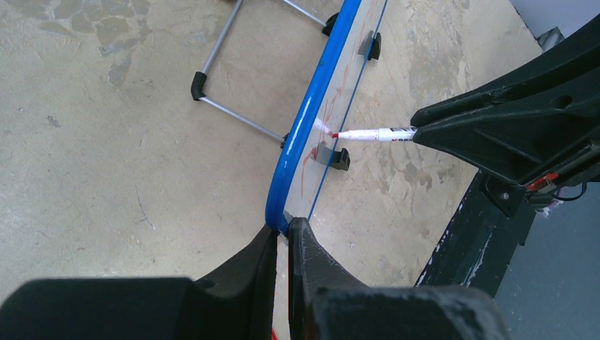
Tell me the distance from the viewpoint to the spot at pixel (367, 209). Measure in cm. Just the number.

34

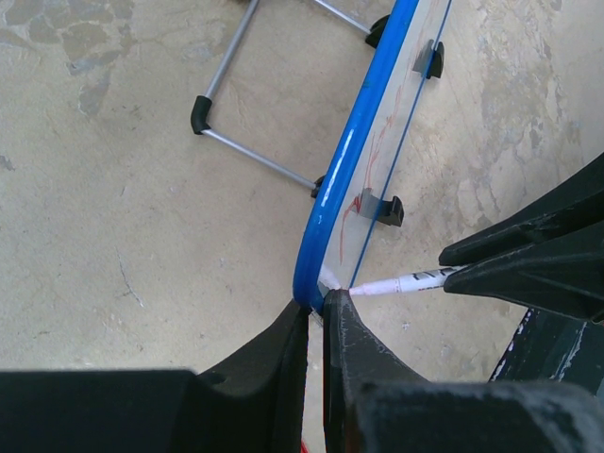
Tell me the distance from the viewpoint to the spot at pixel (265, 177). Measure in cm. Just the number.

30

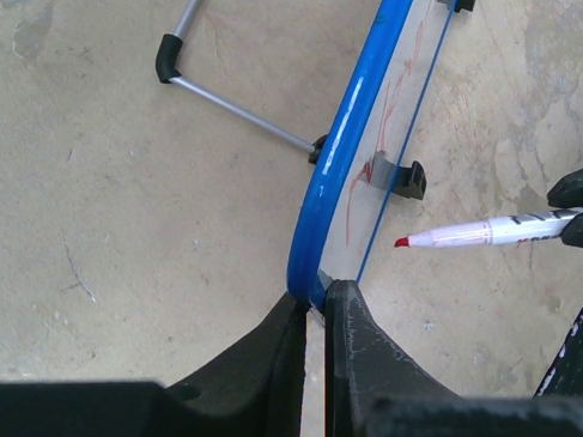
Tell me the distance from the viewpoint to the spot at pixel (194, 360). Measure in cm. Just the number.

28

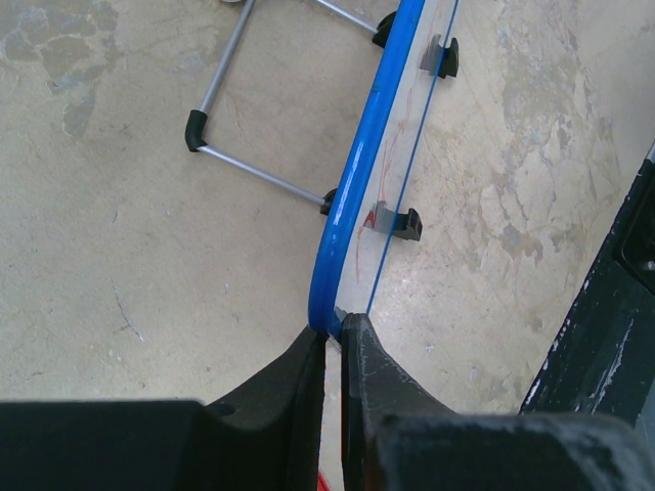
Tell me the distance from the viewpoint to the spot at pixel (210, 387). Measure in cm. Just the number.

27

